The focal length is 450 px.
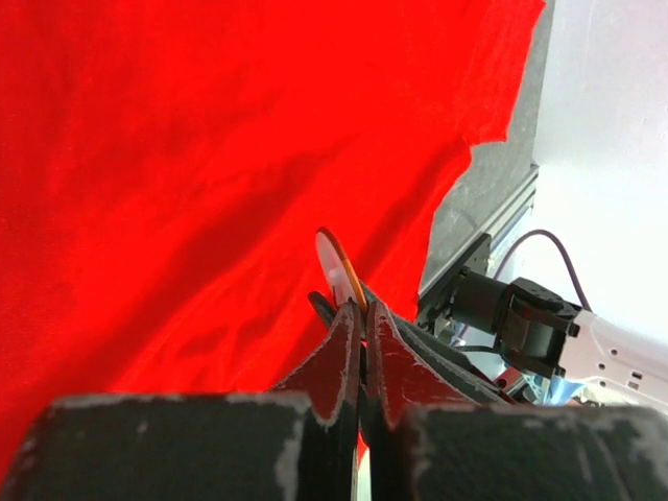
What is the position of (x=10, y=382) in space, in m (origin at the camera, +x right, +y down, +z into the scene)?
(-0.123, 0.050, 0.181)

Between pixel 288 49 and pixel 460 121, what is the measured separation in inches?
9.02

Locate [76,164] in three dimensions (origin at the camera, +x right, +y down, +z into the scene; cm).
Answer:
(-9.6, -3.2, 17.6)

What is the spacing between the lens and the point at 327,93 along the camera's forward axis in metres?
0.27

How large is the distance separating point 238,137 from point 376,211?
0.15 metres

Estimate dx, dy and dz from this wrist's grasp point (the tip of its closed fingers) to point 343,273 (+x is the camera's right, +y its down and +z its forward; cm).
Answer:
(-0.7, -1.1, 0.0)

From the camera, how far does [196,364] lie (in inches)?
9.87

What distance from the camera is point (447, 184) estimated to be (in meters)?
0.42

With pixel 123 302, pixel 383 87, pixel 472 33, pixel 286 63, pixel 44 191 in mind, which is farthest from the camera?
pixel 472 33

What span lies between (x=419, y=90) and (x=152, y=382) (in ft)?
0.90

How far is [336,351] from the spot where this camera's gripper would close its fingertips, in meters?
0.05

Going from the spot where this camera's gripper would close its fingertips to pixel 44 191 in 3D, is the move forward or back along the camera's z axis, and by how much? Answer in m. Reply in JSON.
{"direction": "forward", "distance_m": 0.022}

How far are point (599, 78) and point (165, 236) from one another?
62.5 cm

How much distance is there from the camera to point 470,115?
431 millimetres

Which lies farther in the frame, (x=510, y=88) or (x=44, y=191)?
(x=510, y=88)

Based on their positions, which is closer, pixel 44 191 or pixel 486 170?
pixel 44 191

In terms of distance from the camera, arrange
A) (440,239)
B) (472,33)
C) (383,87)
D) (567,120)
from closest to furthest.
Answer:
1. (383,87)
2. (472,33)
3. (440,239)
4. (567,120)

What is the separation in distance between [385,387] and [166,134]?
16.4 centimetres

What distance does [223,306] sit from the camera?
0.839ft

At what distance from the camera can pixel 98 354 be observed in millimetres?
205

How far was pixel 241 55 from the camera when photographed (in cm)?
21.7

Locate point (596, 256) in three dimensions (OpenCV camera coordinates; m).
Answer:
(0.439, 0.010, 0.719)

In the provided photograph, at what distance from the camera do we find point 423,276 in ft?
1.55

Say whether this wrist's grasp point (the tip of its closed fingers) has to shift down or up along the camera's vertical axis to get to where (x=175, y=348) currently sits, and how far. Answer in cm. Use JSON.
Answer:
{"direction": "down", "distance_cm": 3.1}

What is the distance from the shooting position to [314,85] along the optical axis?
10.24 inches

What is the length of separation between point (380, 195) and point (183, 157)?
0.17 m

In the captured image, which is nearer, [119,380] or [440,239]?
[119,380]
